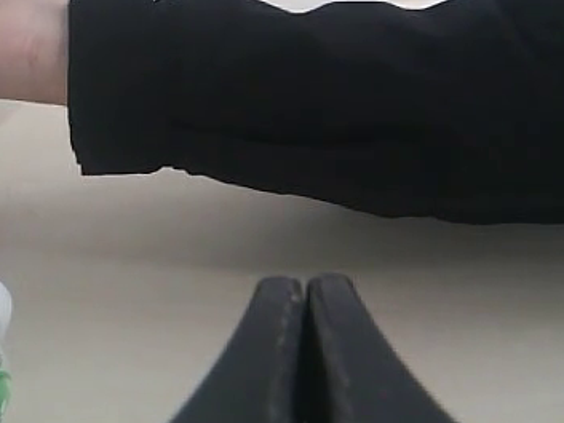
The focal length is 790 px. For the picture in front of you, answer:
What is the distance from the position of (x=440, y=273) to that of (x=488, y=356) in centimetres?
5.5

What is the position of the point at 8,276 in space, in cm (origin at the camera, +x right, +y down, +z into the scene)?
(-13.7, 3.2, 40.7)

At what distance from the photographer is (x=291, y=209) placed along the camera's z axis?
1.430 ft

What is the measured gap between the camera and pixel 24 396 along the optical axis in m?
0.342

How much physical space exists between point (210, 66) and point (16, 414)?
162 mm

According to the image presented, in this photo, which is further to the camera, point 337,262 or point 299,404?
point 337,262

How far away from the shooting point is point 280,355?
0.094 m

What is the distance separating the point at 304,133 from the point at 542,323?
13.4 centimetres

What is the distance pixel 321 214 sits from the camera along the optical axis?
0.433 meters

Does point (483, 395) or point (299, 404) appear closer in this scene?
point (299, 404)

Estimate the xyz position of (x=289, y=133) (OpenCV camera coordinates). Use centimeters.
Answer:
(0.3, -3.4, 34.2)

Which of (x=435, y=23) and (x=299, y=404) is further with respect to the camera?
(x=435, y=23)

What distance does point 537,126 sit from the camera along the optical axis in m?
0.328

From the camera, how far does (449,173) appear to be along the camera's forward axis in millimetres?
338

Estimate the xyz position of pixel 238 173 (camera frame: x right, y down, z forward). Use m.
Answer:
(-0.019, -0.017, 0.353)

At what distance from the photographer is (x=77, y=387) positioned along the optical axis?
345 mm

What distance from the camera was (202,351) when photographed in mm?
358

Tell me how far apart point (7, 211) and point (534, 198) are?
0.286 metres

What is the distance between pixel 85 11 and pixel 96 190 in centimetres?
13.9

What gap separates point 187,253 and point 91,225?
0.062m

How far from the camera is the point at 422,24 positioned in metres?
0.349
